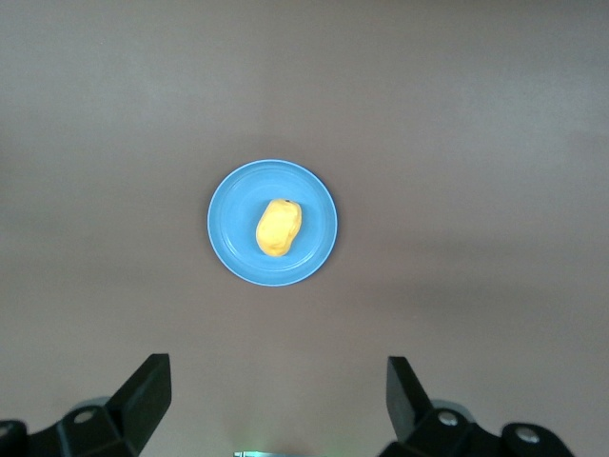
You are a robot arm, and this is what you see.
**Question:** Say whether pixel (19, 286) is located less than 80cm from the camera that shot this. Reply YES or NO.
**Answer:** YES

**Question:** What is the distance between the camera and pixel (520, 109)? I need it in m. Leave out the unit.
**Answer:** 0.546

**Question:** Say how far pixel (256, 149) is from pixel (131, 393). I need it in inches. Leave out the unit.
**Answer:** 18.8

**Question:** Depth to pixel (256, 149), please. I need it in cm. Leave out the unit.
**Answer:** 56.3

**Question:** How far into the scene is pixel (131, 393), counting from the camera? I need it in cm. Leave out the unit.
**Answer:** 11.9

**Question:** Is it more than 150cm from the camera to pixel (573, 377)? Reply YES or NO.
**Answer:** NO

